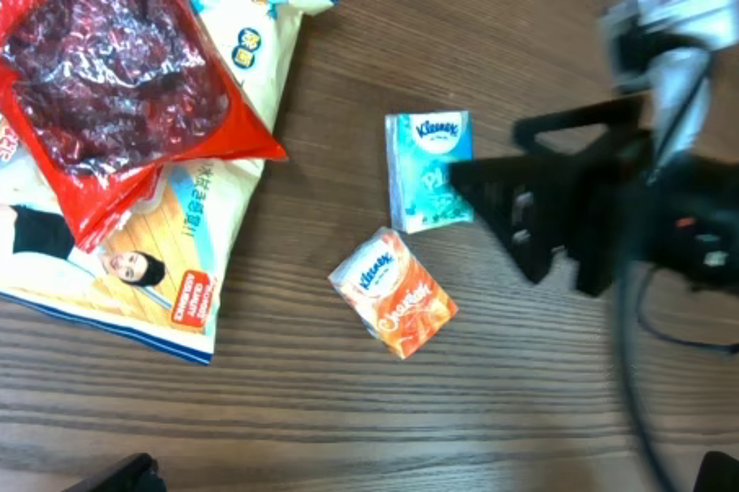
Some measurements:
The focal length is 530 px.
Operator: For the red pouch to end up at the orange Kleenex pack, does it shift right or left?
Robot: right
Operator: would the orange Kleenex pack travel farther from the camera or closer to it on its way to the red pouch?
Robot: closer
Operator: Measured from the orange Kleenex pack, is the red pouch up or down in the camera frame?
Robot: up
